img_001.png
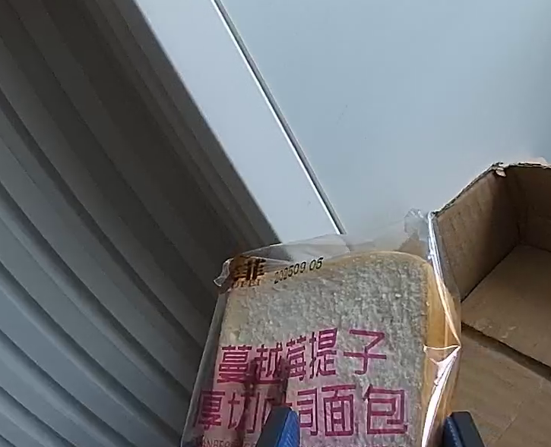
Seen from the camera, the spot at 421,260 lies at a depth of 0.128 metres.
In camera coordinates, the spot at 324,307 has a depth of 0.133 metres.
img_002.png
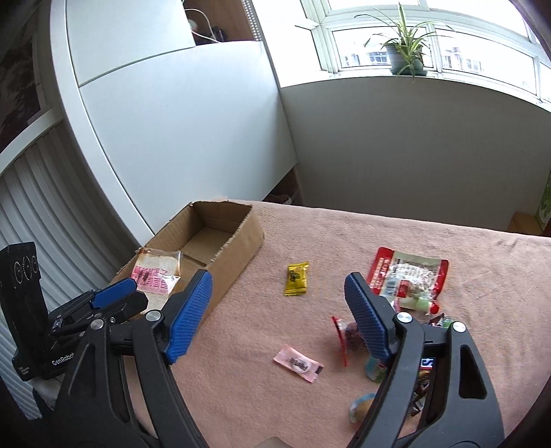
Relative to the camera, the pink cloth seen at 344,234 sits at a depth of 0.307 metres.
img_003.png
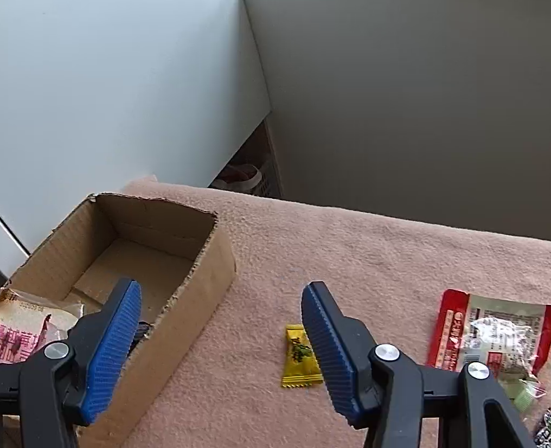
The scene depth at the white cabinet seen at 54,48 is 0.281 metres.
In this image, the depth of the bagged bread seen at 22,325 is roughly 0.194 metres.
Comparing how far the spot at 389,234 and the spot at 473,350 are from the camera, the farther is the spot at 389,234.
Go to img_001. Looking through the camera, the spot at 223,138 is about 0.246 metres away.
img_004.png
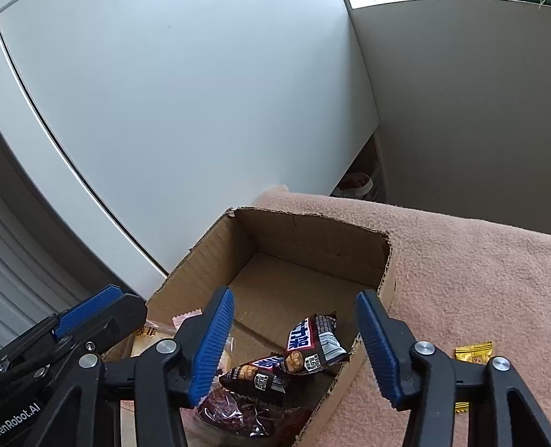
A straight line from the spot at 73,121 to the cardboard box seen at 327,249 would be 0.264 metres long.
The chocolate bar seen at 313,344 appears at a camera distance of 0.160 metres.
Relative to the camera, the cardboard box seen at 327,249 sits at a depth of 0.226 metres.
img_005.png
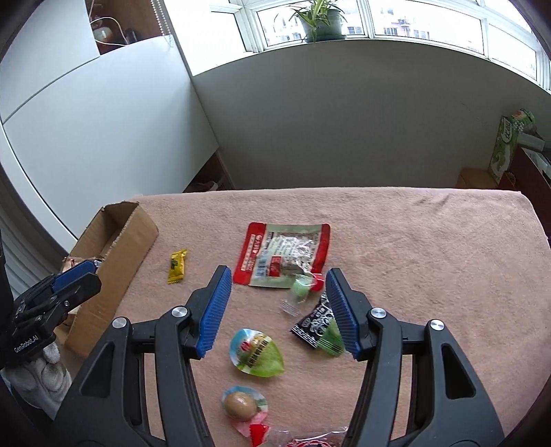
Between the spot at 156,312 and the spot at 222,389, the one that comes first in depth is the spot at 222,389.
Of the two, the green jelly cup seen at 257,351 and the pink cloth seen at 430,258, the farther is the pink cloth.
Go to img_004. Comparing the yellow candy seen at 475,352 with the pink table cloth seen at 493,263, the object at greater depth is the pink table cloth.
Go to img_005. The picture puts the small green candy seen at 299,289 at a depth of 0.180 metres.
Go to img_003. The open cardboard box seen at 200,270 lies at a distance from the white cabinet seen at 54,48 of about 0.311 metres.
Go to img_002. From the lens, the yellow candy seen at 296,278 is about 0.262 metres away.
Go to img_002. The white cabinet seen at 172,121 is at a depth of 0.393 metres.
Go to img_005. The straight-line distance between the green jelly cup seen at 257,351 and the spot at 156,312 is 0.147 metres.
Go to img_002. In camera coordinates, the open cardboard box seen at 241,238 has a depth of 0.284 metres.
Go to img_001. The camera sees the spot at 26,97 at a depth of 0.310 metres.
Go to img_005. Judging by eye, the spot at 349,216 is 0.241 metres from the camera.
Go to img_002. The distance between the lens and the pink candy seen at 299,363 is 0.177 metres.
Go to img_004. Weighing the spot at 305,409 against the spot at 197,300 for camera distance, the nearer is the spot at 305,409.
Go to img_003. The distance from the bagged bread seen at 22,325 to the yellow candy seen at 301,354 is 0.211 metres.
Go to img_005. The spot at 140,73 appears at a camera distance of 0.413 metres.
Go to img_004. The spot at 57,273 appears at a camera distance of 0.302 metres.
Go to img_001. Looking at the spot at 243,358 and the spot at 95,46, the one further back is the spot at 95,46.
